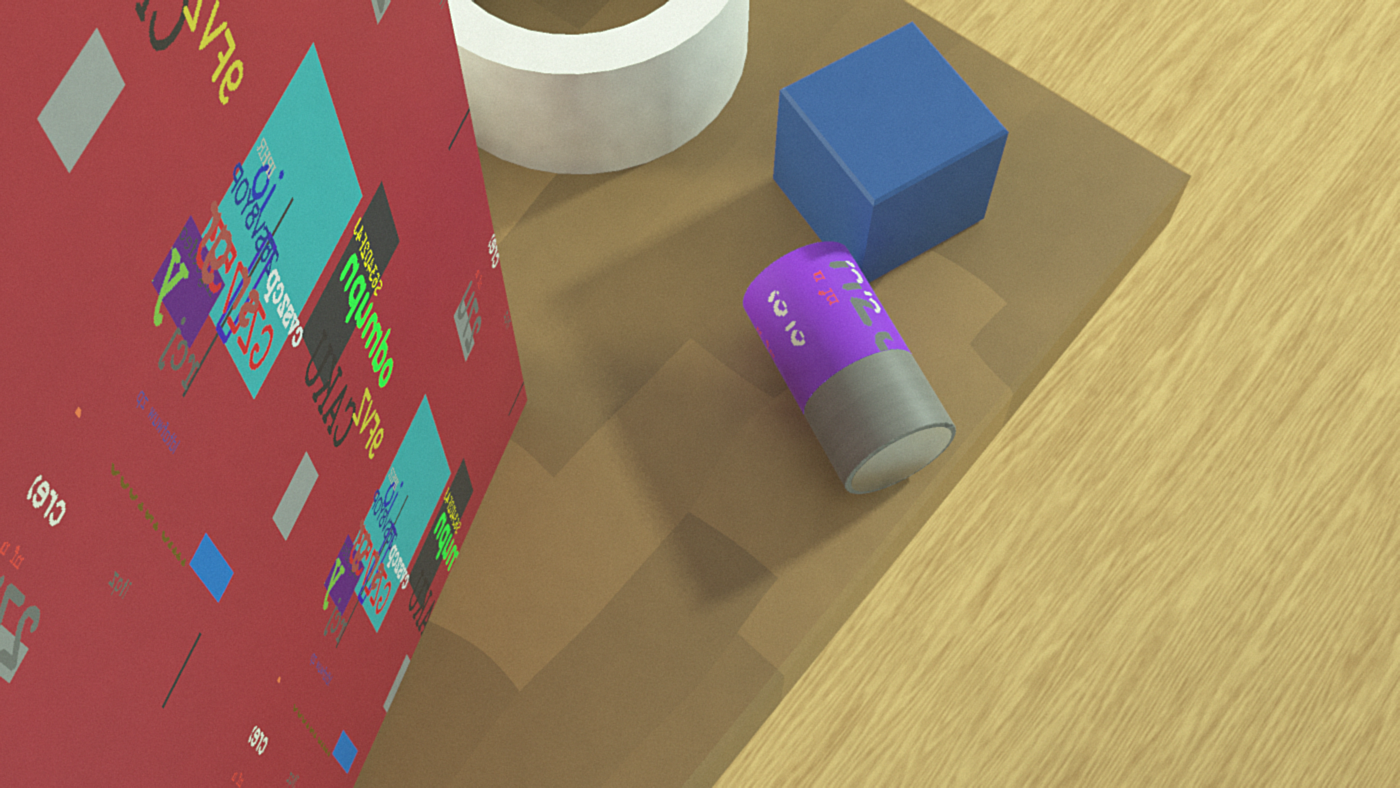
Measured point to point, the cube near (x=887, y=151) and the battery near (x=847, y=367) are 6.1 centimetres apart.
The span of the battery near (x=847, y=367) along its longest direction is 6.7 centimetres.
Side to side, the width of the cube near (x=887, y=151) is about 6.2 centimetres.
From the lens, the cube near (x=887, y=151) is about 44.4 centimetres away.
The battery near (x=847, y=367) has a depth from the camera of 42.9 centimetres.
